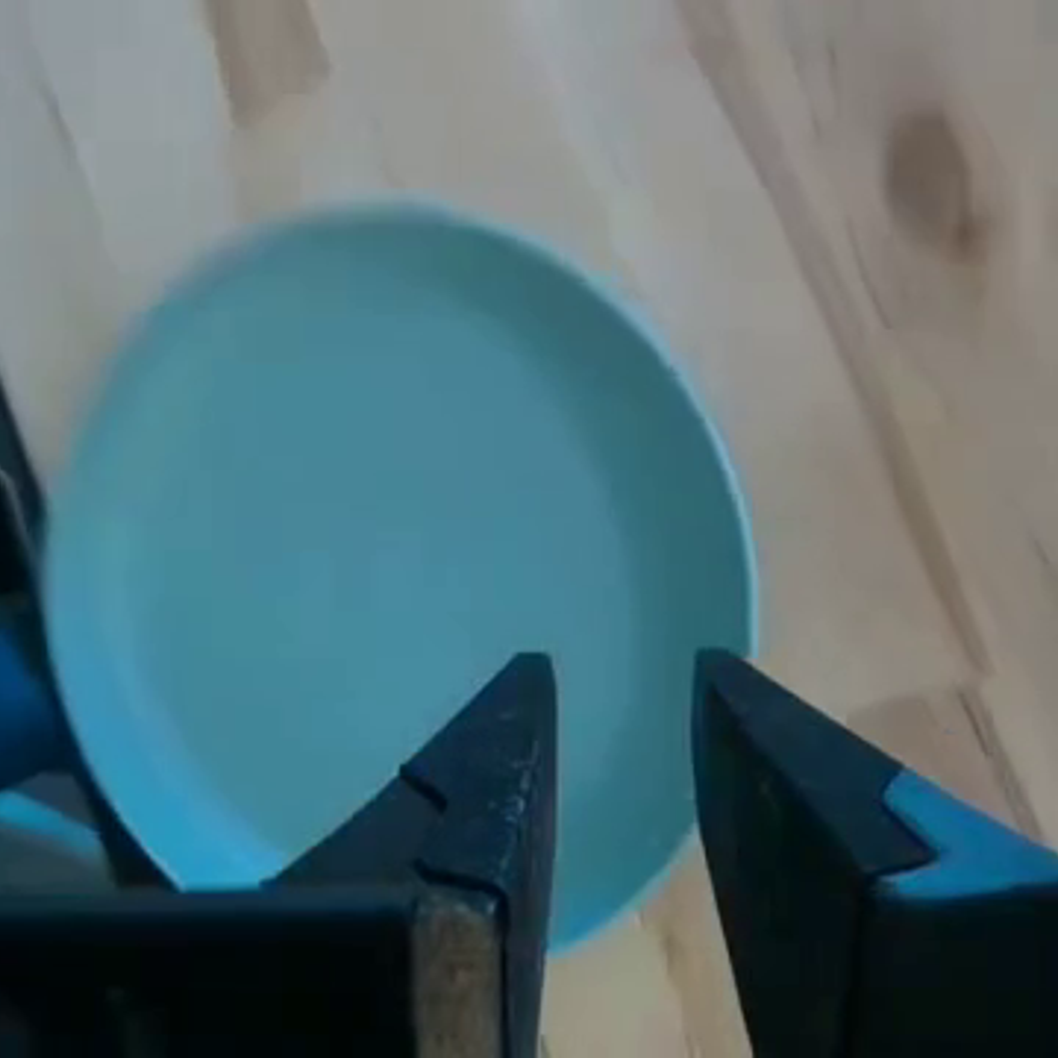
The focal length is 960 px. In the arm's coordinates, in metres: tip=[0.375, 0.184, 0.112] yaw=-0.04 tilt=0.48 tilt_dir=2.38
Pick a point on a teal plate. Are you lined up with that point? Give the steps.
Teal plate: pixel (395, 486)
Spot straight below the gripper: (759, 598)
Offset right in the image ≈ -0.092 m
Offset up in the image ≈ 0.023 m
Image right, in the arm's axes = (cos(yaw), sin(yaw)) = (cos(-0.04), sin(-0.04)) = (0.999, -0.040)
Image up, in the arm's axes = (-sin(yaw), cos(yaw)) = (0.040, 0.999)
Move = offset right × image right + offset up × image up = -0.092 × (0.999, -0.040) + 0.023 × (0.040, 0.999) = (-0.091, 0.027) m
Target = tip + move = (0.375, 0.184) + (-0.091, 0.027) = (0.284, 0.211) m
Length of the move = √((-0.091)² + 0.027²) = 0.095 m
Lined up (within 0.02 m)? 0.095 ≥ 0.02, so no
